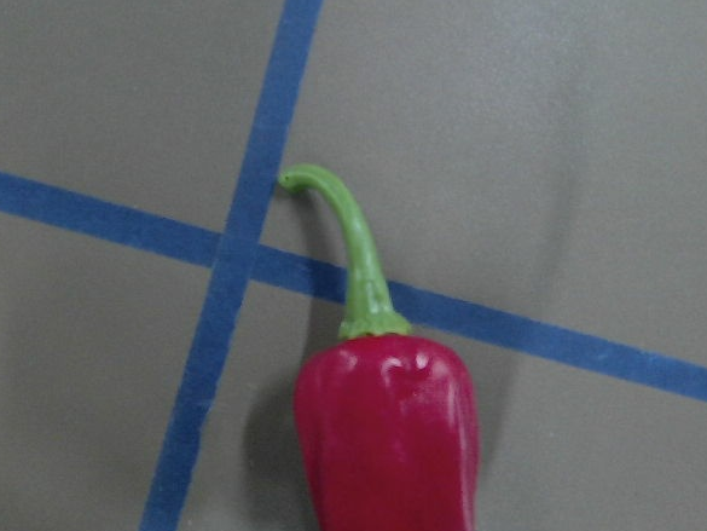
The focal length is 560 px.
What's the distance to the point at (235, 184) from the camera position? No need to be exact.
15 cm.

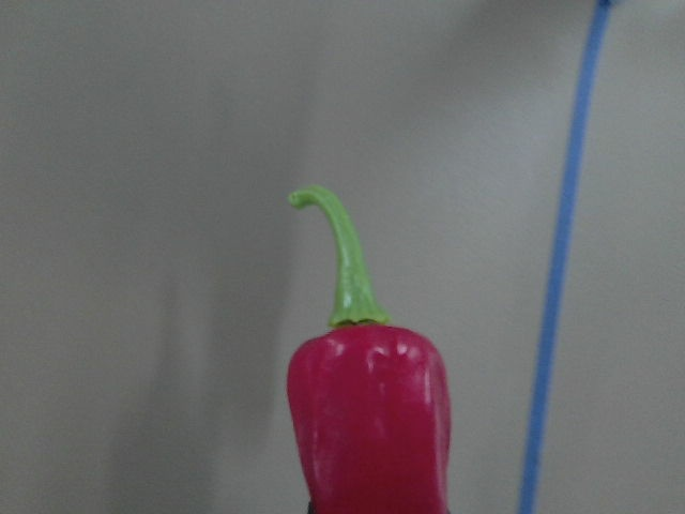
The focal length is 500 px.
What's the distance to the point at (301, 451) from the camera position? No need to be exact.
13 cm.

